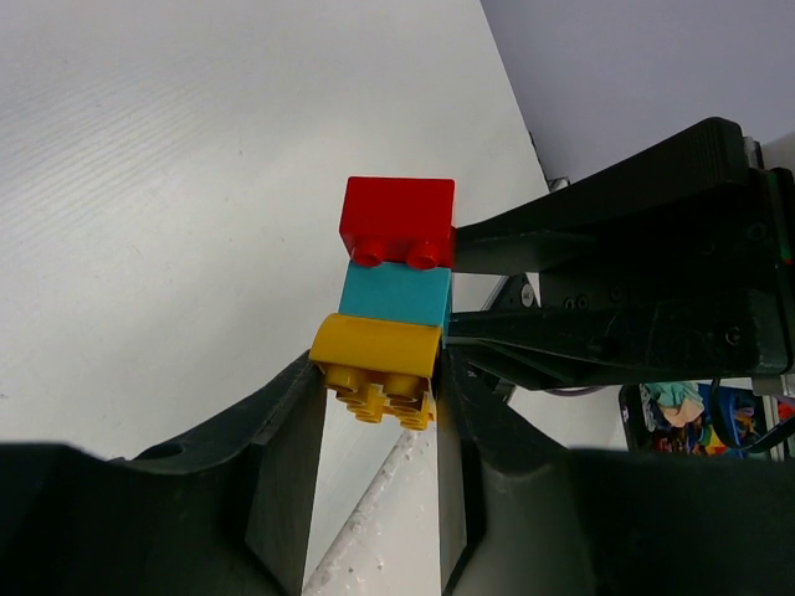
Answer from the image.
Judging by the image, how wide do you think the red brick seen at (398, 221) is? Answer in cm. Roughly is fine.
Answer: About 3 centimetres
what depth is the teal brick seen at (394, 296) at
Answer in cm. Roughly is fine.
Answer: About 14 centimetres
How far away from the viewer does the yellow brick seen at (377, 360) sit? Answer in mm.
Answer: About 121 millimetres
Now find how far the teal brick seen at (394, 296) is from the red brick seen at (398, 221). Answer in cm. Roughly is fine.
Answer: About 2 centimetres
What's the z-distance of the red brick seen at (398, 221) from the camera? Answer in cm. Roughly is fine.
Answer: About 14 centimetres
